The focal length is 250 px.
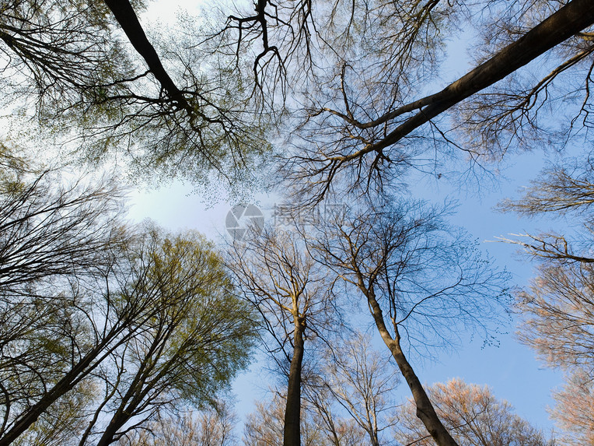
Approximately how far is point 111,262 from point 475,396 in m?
18.2

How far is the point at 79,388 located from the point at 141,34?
7.14 meters

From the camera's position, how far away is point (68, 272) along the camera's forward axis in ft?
12.6

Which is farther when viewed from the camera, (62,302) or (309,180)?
(309,180)

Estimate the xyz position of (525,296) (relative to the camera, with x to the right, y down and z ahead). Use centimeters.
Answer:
(733, 236, 849)

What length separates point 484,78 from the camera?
3.26m

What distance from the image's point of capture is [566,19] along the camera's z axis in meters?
2.60

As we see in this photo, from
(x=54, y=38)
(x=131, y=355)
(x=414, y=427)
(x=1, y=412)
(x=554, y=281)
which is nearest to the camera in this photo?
(x=54, y=38)

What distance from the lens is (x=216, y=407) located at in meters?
6.00

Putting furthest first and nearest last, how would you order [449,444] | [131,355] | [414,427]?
[414,427] > [131,355] > [449,444]

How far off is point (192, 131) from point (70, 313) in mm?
4430

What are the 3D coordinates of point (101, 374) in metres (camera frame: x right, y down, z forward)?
(-3.52, 2.70, 4.32)

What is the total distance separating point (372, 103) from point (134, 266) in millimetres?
6586

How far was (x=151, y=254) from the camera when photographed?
514 centimetres

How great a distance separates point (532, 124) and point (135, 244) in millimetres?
9391

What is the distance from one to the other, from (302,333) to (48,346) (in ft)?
15.3

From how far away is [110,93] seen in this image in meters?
4.86

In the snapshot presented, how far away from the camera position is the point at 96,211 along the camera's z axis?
4481mm

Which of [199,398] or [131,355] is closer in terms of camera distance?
[199,398]

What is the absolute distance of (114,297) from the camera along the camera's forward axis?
5.96m

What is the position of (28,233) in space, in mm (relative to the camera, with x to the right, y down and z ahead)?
(-4003, 148, 3520)

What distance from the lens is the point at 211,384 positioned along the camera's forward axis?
5993 mm

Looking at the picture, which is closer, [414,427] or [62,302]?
[62,302]
